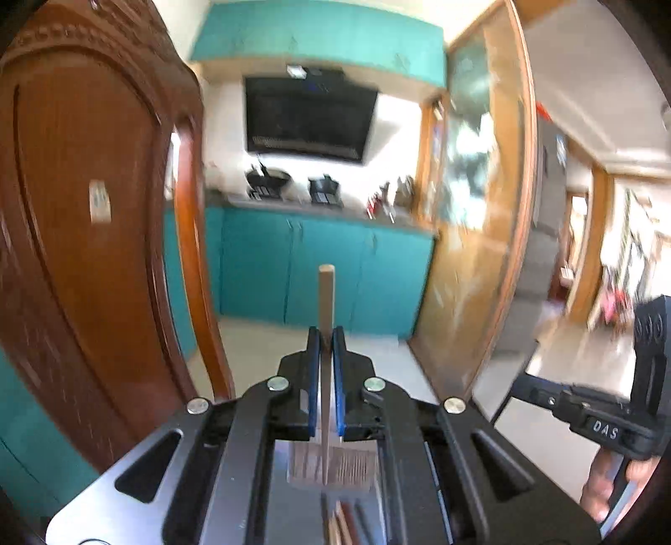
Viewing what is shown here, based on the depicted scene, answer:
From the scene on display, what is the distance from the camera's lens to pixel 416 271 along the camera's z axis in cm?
153.9

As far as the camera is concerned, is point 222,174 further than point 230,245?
Yes

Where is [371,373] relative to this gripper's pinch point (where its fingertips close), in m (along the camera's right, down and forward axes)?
(0.018, 0.003, -0.040)

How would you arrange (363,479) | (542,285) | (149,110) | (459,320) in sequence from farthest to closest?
(542,285), (459,320), (363,479), (149,110)

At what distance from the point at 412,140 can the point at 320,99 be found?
84.2cm

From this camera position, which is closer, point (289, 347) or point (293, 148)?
point (289, 347)

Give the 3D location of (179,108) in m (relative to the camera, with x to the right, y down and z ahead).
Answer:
(-0.170, -0.191, 0.225)

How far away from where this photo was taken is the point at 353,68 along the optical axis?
131.9 centimetres

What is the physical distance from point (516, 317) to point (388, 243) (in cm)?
111.9

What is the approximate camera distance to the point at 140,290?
0.600 ft

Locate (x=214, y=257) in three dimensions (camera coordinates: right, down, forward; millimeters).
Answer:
(-618, -78, 1372)

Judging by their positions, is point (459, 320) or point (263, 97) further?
point (263, 97)

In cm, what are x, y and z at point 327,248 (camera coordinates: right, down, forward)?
(1.9, -13.0, 149.4)

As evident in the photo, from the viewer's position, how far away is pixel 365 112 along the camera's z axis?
4.835 feet

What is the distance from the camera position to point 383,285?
5.114 ft

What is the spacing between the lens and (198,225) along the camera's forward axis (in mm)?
307

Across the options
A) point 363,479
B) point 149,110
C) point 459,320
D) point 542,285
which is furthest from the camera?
point 542,285

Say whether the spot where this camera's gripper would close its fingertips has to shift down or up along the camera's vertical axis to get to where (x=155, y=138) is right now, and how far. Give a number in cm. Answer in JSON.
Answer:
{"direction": "up", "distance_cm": 16.5}

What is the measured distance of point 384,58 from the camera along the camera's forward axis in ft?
4.057

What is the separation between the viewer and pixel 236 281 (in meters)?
1.535

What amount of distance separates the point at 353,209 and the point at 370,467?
181.0 cm

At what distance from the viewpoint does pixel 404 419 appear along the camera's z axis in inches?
2.40

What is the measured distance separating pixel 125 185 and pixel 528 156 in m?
1.122

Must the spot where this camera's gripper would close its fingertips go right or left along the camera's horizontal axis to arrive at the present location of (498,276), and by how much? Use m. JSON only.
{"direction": "right", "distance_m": 0.700}

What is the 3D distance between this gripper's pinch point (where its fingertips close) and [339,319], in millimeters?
1512

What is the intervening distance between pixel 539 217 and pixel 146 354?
2008 mm

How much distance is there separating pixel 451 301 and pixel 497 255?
0.416 meters
